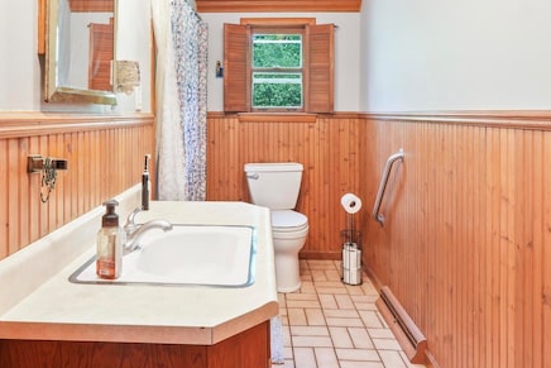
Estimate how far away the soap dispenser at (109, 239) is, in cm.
120.8
